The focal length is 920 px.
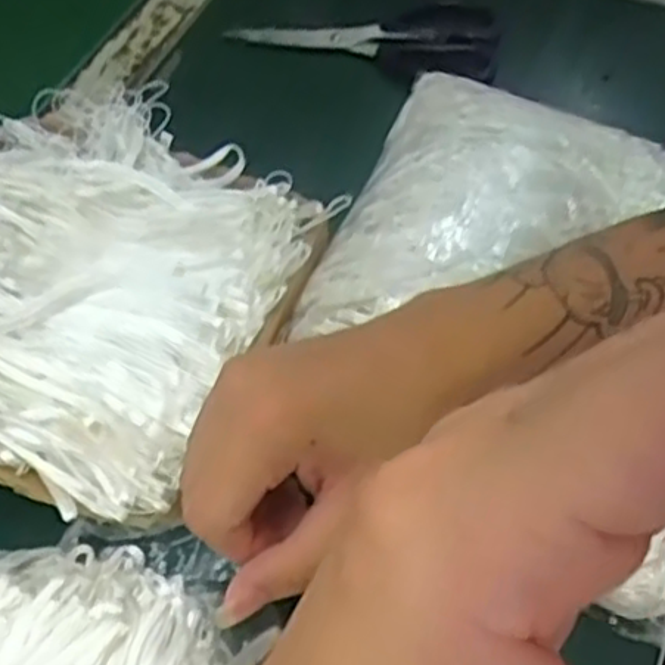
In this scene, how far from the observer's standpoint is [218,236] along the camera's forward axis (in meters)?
0.451

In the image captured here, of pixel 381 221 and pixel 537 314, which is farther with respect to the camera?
pixel 381 221

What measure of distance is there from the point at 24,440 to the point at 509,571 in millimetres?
351

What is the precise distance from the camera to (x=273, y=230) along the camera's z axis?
468 millimetres

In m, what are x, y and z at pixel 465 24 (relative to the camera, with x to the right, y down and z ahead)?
(0.087, -0.203, 0.608)

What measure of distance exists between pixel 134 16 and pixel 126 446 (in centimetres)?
35.1

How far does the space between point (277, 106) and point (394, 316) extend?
0.287m

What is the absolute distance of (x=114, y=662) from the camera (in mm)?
384

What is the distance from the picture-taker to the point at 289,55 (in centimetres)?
61.6

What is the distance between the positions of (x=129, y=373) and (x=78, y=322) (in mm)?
34

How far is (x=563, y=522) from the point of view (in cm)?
10.5

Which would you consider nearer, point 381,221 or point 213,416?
point 213,416

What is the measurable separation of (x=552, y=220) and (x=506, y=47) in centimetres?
19.3

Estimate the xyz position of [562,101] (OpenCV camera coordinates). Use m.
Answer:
(0.149, -0.150, 0.603)

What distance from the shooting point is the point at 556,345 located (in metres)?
0.385

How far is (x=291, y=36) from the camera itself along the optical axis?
2.010 feet

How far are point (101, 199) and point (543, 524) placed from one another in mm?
375

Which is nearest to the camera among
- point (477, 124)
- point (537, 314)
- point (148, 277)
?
point (537, 314)

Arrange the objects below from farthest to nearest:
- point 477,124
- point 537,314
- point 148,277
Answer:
point 477,124
point 148,277
point 537,314

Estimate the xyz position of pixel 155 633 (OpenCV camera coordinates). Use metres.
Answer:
(-0.077, 0.131, 0.399)

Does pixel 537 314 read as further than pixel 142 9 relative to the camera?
No

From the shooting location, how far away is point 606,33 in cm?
60.6

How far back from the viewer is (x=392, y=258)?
1.450 ft
